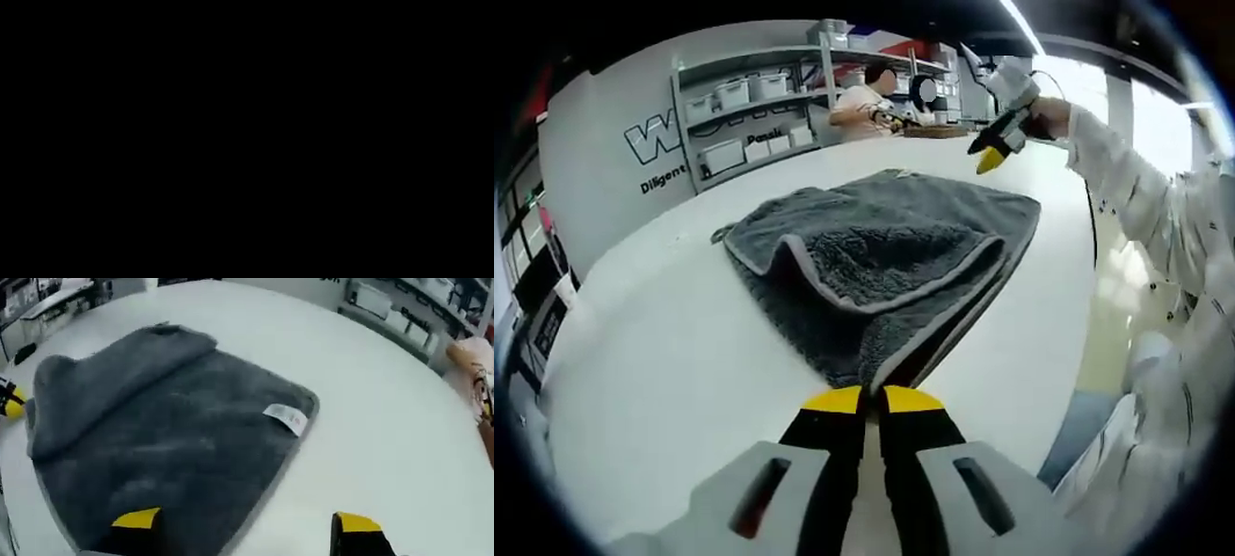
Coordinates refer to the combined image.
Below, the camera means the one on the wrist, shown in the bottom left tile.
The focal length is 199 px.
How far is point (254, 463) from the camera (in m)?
0.19
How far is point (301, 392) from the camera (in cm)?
27.4
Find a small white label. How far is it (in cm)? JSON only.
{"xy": [286, 416], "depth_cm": 23.6}
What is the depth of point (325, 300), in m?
2.31
